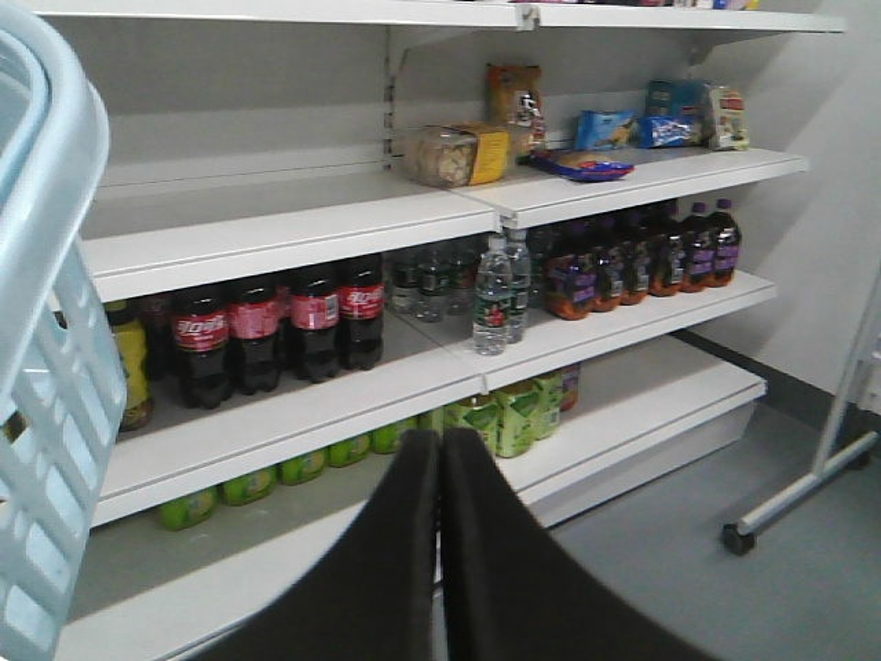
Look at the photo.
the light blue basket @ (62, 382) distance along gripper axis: 79 mm
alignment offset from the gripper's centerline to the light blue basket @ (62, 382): 108 mm left; 20 mm down
